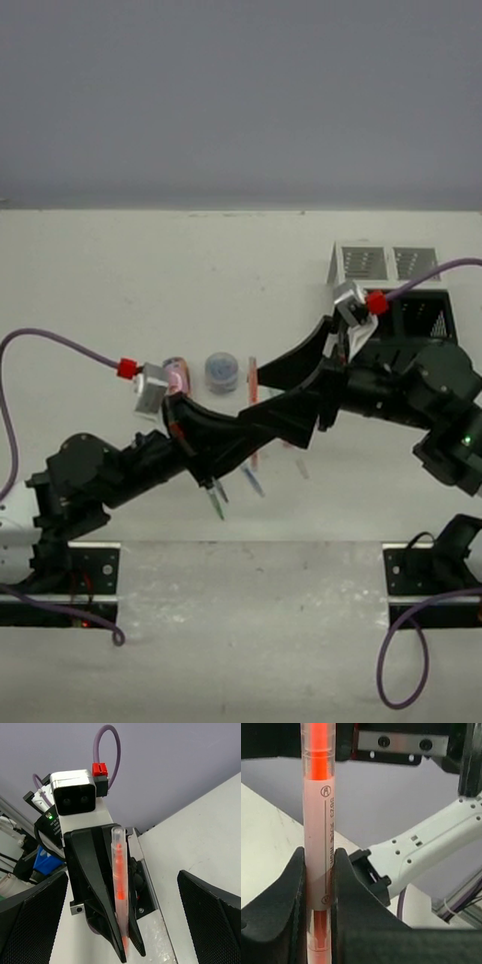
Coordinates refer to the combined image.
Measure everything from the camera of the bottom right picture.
<question>What's the distance from my viewpoint to the thin orange pen at [317, 776]? Reply in plain English.</question>
<answer>The photo places the thin orange pen at [317, 776] at a depth of 10.5 cm.</answer>
<question>What's the distance from my viewpoint to the surface at [415, 797]? Reply in plain English.</question>
<answer>The photo places the surface at [415, 797] at a depth of 73.2 cm.</answer>
<question>What's the distance from my viewpoint to the surface at [318, 853]? Reply in plain English.</question>
<answer>The photo places the surface at [318, 853] at a depth of 11.6 cm.</answer>
<question>What's the distance from my viewpoint to the surface at [316, 931]? Reply in plain English.</question>
<answer>The photo places the surface at [316, 931] at a depth of 12.5 cm.</answer>
<question>What's the distance from my viewpoint to the surface at [340, 746]? Reply in plain English.</question>
<answer>The photo places the surface at [340, 746] at a depth of 17.2 cm.</answer>
<question>What's the distance from my viewpoint to the surface at [339, 815]? Reply in plain English.</question>
<answer>The photo places the surface at [339, 815] at a depth of 77.4 cm.</answer>
<question>Depth comparison between the surface at [478, 945] and the surface at [345, 909]: which is farther? Reply in plain English.</question>
<answer>Comparing how far the surface at [478, 945] and the surface at [345, 909] are from the camera, the farther is the surface at [345, 909].</answer>
<question>Estimate the true distance between the surface at [339, 815] and the thin orange pen at [317, 776]. Reply in plain English.</question>
<answer>distance from the surface at [339, 815] to the thin orange pen at [317, 776] is roughly 67.1 cm</answer>
